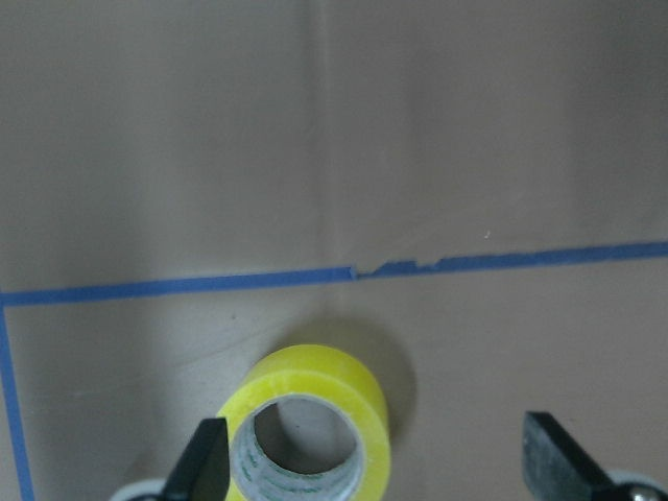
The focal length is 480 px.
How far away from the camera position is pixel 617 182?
29.6cm

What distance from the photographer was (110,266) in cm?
32.9

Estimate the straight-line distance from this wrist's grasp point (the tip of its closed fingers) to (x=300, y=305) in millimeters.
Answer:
168

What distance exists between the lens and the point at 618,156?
0.294 metres

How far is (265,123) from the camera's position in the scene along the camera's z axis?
30.9 cm

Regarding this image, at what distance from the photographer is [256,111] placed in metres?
0.308

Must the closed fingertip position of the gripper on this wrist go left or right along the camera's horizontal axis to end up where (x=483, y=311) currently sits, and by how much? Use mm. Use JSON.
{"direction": "right", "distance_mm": 82}

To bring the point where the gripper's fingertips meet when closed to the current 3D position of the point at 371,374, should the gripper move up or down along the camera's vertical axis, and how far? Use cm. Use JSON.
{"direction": "down", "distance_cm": 2.5}

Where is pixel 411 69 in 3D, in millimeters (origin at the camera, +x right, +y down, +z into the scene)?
(44, -110, 297)

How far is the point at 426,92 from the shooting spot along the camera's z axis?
29.8cm

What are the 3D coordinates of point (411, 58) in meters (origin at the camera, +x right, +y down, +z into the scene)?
(0.044, -0.116, 0.296)

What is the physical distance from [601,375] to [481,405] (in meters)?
0.079

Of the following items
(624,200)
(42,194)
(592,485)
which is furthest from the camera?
(42,194)

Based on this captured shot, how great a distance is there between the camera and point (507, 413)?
319mm

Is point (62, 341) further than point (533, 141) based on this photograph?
Yes

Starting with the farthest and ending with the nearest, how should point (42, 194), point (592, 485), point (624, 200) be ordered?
point (42, 194) → point (624, 200) → point (592, 485)

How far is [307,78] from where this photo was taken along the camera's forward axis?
0.994 ft

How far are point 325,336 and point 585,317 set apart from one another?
0.550ft

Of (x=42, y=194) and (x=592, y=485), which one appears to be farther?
(x=42, y=194)

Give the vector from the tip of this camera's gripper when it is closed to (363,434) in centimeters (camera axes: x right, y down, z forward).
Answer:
(0.3, 4.8, 11.8)

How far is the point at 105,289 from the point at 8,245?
75 mm

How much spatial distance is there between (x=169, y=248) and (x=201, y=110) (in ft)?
0.309

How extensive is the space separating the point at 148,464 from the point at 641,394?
339 millimetres

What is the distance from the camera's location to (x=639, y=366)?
30.8cm

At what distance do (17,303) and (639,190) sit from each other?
420 mm

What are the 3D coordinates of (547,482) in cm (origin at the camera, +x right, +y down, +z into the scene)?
(5.5, 6.3, 12.9)
